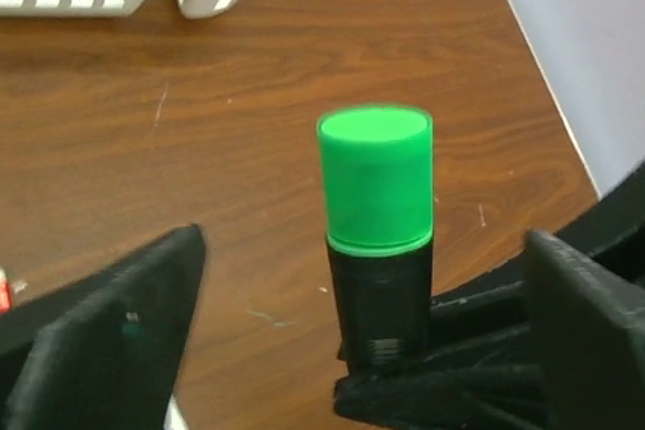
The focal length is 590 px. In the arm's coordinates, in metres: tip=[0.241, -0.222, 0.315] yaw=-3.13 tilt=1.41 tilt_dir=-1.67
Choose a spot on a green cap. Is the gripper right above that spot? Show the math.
Green cap: pixel (375, 148)
Spot straight below the gripper: (360, 244)
Error right in the picture ≈ -0.014 m (measured in the arm's xy plane; from this camera angle, the point appears right of the landing spot)
Error up in the picture ≈ 0.009 m
Picture right, in the arm's axes = (cos(yaw), sin(yaw)) = (cos(-3.13), sin(-3.13)) = (-1.000, -0.012)
Picture up, in the arm's axes = (-sin(yaw), cos(yaw)) = (0.012, -1.000)
Move = error right × picture right + error up × picture up = -0.014 × (-1.000, -0.012) + 0.009 × (0.012, -1.000) = (0.014, -0.009) m
Target = tip + move = (0.241, -0.222) + (0.014, -0.009) = (0.255, -0.231) m
Distance to move = √(0.014² + (-0.009)²) = 0.017 m
Lined up (within 0.02 m)? 0.017 < 0.02, so yes
